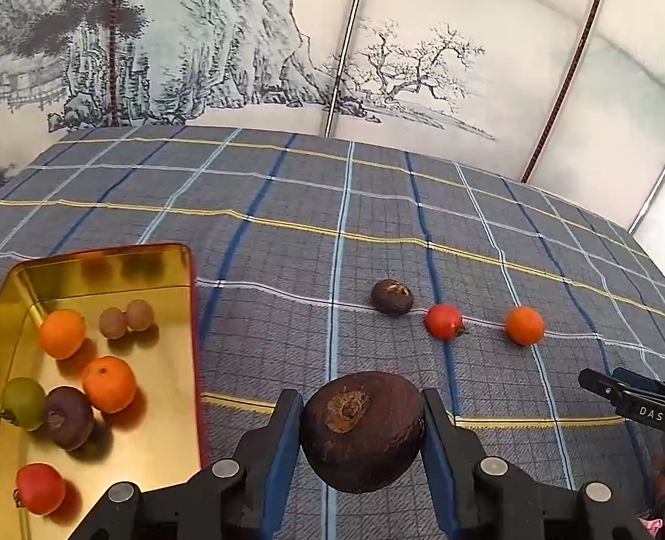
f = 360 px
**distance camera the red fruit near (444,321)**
Estimated at 29.1 centimetres.

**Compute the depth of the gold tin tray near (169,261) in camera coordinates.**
Roughly 27.5 centimetres.

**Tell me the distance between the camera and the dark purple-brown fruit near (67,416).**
The dark purple-brown fruit near (67,416) sits about 16.5 centimetres away.

